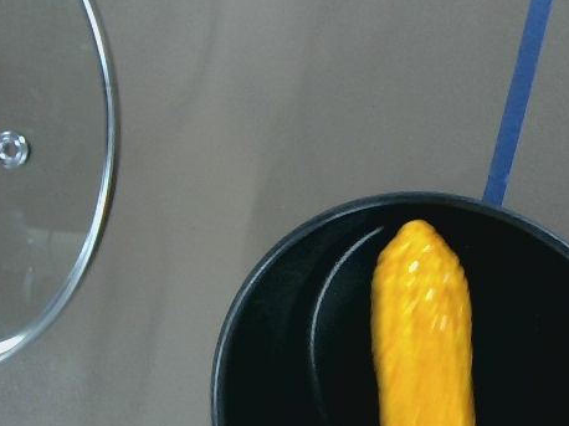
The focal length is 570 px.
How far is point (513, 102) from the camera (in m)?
0.288
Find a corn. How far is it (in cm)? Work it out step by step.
Location: (426, 349)
Edge pixels: (373, 351), (471, 344)
Size in pixels = √((471 - 373)² + (351 - 344)²) = 98 px
True size ≈ 4.0 cm
Distance = focal length · true size / size in pixels = 570 · 4.0 / 98 = 23.3 cm
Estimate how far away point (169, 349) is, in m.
0.346
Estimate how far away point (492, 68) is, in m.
0.291
